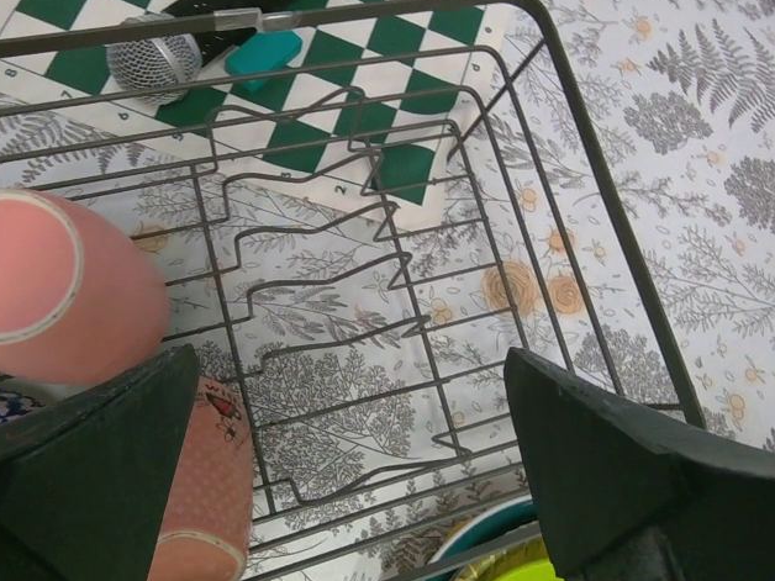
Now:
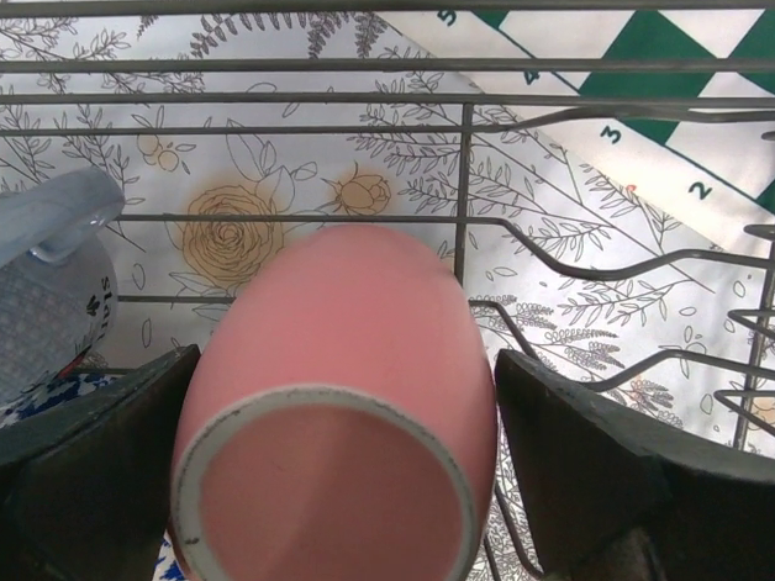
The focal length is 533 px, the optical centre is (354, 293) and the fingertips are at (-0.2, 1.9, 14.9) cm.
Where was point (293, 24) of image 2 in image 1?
[87, 155]
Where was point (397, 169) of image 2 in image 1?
[168, 220]
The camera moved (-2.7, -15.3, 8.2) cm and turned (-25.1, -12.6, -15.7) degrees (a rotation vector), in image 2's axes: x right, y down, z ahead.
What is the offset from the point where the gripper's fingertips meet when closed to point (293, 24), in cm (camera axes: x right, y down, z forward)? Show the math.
In image 1: (87, 155)
Lens distortion: small
Corrected for the turn = (87, 155) rotated by (25.1, 12.6, 15.7) degrees = (260, -191)
Parallax in y = -191 - 24 = -215 px
Pixels from centre = -191 - 293 = -484 px
Depth = (focal length * move down - pixels from centre * move ahead) / parallax = (533 * (-15.3) - (-484) * 8.2) / (-215) = (-8154.9 - (-3968.8)) / (-215) = -4186.1 / (-215) = 19.5 cm
Right of the camera = (x - centre x) * depth / focal length = (293 - 354) * 19.5 / 533 = -2.2 cm
Down from the camera = (y - centre y) * depth / focal length = (24 - 293) * 19.5 / 533 = -9.8 cm
Offset = (right, down, depth) - fingertips = (-2.2, -9.8, 19.5) - (-0.2, 1.9, 14.9) = (-2.0, -11.7, 4.6) cm
Is that point where the fingertips would close? no
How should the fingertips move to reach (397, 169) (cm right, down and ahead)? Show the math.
In image 1: (168, 220)
Lens distortion: small
Corrected for the turn = (168, 220) rotated by (25.1, 12.6, 15.7) degrees = (335, -80)
Parallax in y = -80 - 169 = -249 px
Pixels from centre = -80 - 293 = -373 px
Depth = (focal length * move down - pixels from centre * move ahead) / parallax = (533 * (-15.3) - (-373) * 8.2) / (-249) = (-8154.9 - (-3058.6)) / (-249) = -5096.3 / (-249) = 20.5 cm
Right of the camera = (x - centre x) * depth / focal length = (397 - 354) * 20.5 / 533 = 1.7 cm
Down from the camera = (y - centre y) * depth / focal length = (169 - 293) * 20.5 / 533 = -4.8 cm
Offset = (right, down, depth) - fingertips = (1.7, -4.8, 20.5) - (-0.2, 1.9, 14.9) = (1.9, -6.7, 5.6) cm
Is that point where the fingertips would close? no
